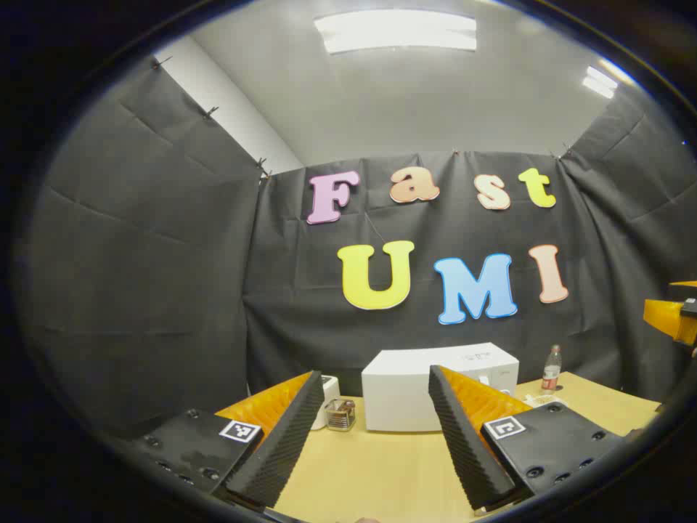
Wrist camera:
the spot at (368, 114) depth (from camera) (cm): 214
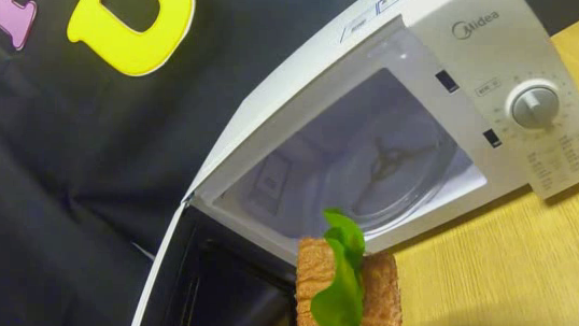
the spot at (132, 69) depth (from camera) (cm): 66
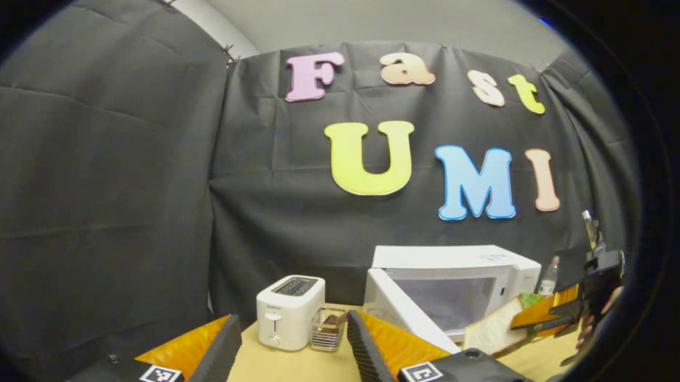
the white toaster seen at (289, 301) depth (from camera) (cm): 47
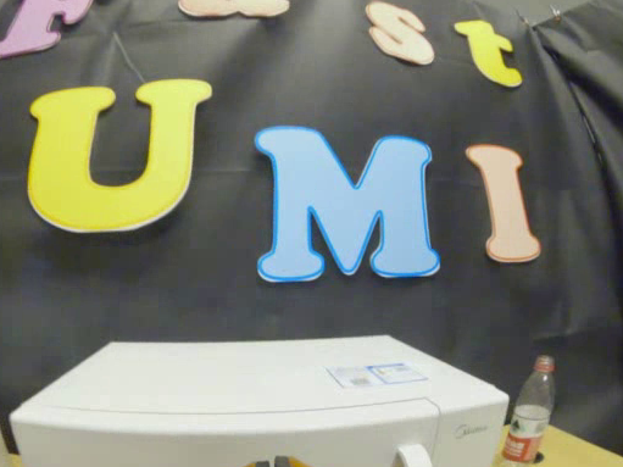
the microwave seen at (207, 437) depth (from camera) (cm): 22
